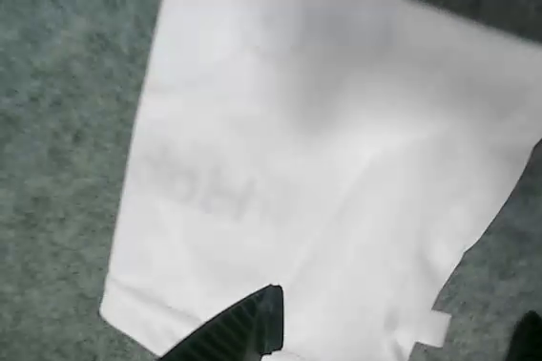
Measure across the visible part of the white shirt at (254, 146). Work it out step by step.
True size ≈ 15.4 cm
Edge pixels: (143, 88), (462, 254)
Apparent size = √((462 - 143)² + (254 - 88)²) = 360 px
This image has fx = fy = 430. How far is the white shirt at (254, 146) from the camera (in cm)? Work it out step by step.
Depth = focal length · true size / apparent size = 430 · 15.4 / 360 = 18.4 cm
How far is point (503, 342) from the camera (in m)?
0.200
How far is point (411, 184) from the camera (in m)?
0.181
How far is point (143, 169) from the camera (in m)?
0.193
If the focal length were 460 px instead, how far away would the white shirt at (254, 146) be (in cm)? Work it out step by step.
Depth = focal length · true size / apparent size = 460 · 15.4 / 360 = 19.7 cm
